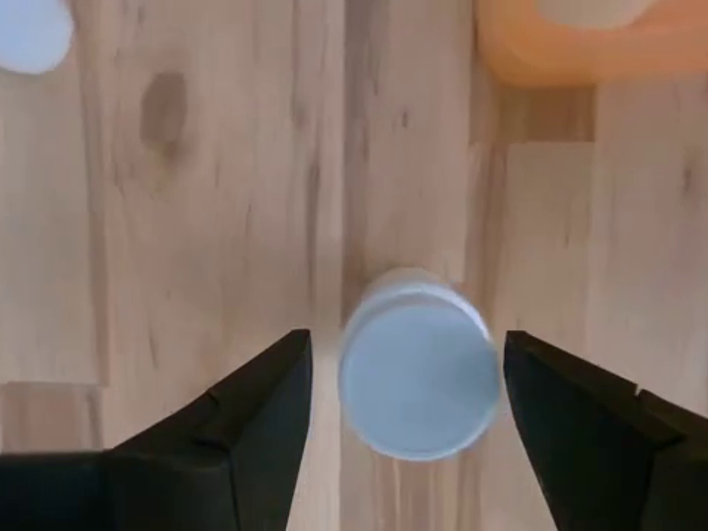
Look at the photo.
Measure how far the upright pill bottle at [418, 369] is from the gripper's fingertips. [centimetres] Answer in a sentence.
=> The separation between the fingertips and the upright pill bottle at [418, 369] measures 0.7 centimetres.
